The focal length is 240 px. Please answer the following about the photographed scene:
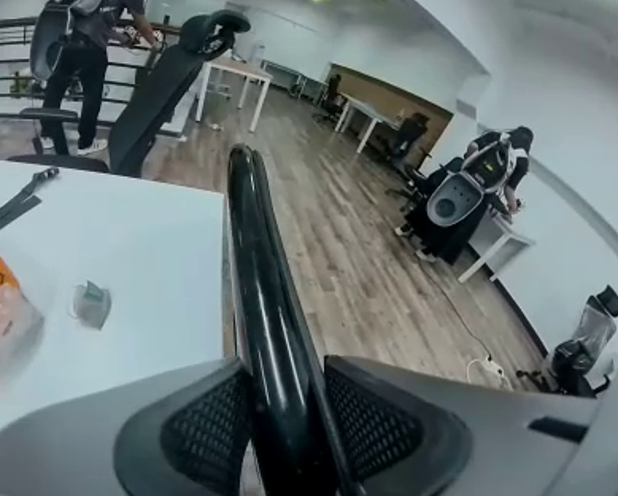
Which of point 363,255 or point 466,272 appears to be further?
point 466,272

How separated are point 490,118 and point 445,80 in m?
1.091

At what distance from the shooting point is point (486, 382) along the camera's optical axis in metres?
1.411

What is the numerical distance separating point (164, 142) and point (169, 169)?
51.0 centimetres

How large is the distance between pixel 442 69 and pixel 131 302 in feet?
15.828

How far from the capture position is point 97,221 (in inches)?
9.97

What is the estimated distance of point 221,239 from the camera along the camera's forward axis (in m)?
0.333

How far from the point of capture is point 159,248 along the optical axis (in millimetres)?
275

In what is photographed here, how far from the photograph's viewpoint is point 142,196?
1.052 ft

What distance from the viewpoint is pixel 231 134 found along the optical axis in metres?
2.554

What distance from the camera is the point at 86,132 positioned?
1233 mm

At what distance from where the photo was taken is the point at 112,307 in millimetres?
199

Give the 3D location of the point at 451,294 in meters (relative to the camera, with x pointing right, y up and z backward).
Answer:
(1.314, -0.429, -2.034)

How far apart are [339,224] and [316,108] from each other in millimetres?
4947

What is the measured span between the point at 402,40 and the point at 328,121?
7.814 ft

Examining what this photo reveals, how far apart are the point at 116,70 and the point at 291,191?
7.014 feet

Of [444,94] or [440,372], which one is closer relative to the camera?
[440,372]

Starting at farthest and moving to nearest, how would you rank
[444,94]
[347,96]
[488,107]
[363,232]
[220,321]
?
1. [347,96]
2. [444,94]
3. [488,107]
4. [363,232]
5. [220,321]

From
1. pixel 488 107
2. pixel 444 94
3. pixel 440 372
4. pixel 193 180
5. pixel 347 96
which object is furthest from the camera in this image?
pixel 347 96

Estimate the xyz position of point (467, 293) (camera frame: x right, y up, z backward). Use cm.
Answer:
(160.2, -45.6, -219.0)

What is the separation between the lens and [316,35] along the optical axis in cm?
482.2

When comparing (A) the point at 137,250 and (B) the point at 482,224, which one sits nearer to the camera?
(A) the point at 137,250

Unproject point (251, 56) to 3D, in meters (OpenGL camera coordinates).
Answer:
(-1.370, 4.890, -5.002)
